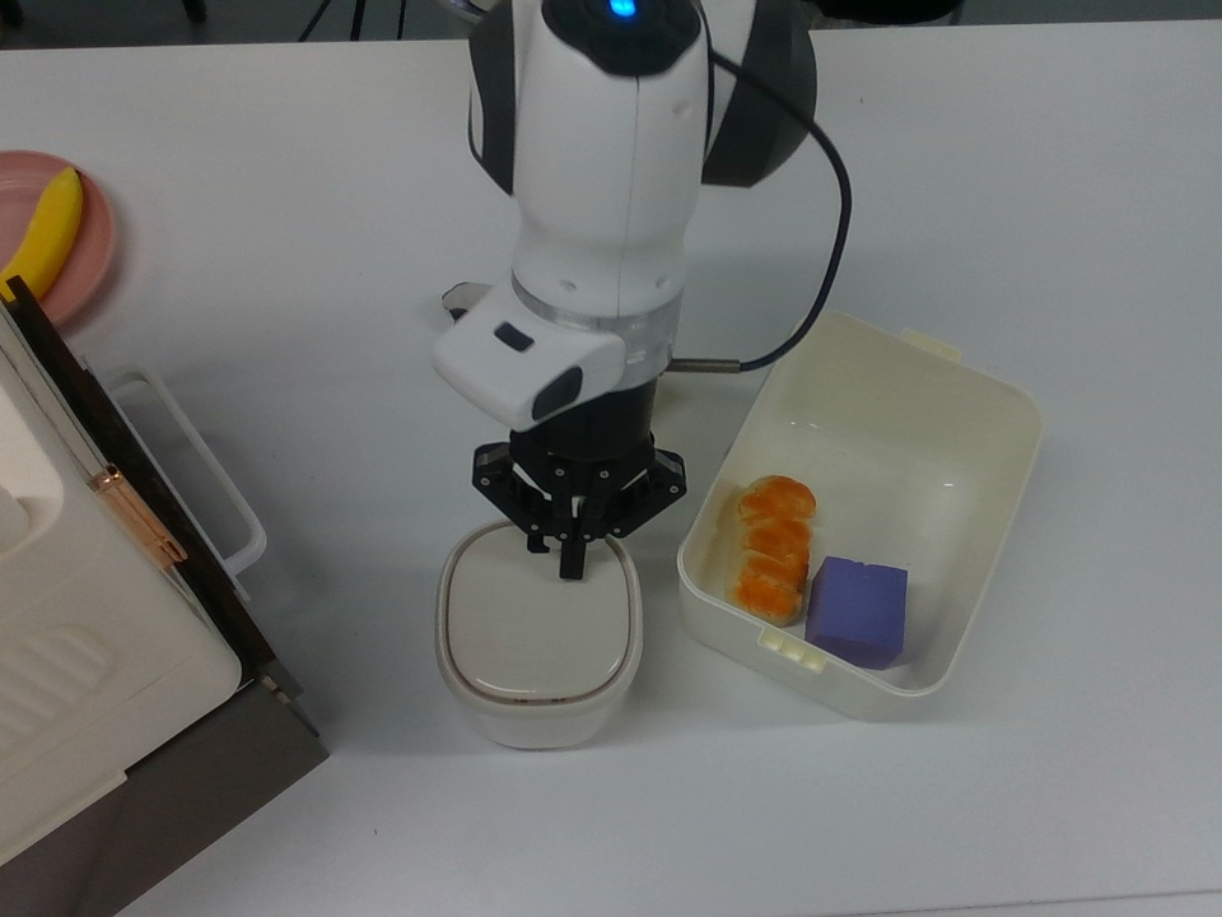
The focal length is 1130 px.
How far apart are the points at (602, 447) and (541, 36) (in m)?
0.217
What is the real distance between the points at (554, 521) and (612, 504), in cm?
3.9
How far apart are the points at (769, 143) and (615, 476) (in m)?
0.200
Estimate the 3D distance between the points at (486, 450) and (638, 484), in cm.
9.4
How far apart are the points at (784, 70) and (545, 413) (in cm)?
21.2
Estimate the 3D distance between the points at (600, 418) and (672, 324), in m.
0.065
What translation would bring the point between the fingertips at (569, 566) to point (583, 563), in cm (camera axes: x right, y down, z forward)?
0.9, -0.3, -1.1
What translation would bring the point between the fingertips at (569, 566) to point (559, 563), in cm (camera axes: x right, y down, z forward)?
-0.6, -0.3, -1.8
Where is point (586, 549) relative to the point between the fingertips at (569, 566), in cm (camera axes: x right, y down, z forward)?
1.1, -1.2, -2.1
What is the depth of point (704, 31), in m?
0.489
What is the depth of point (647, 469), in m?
0.666
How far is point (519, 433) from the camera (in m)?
0.641
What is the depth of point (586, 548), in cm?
71.0
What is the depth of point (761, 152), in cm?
59.1
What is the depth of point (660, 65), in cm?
47.1
